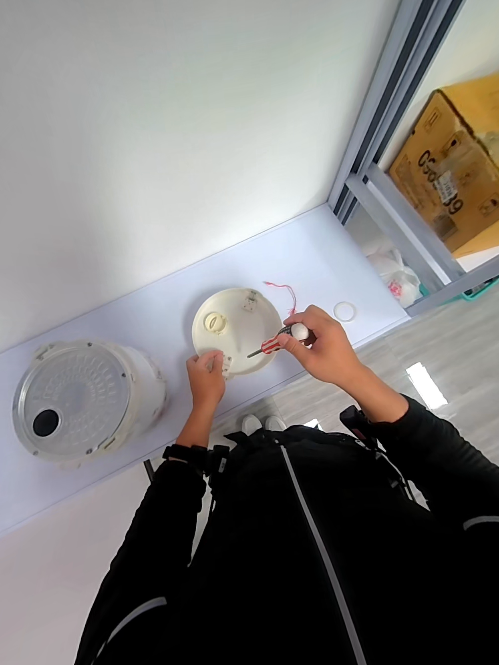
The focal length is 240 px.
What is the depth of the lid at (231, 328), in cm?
57.0
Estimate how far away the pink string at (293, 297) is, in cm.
63.0
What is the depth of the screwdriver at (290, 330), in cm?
44.3
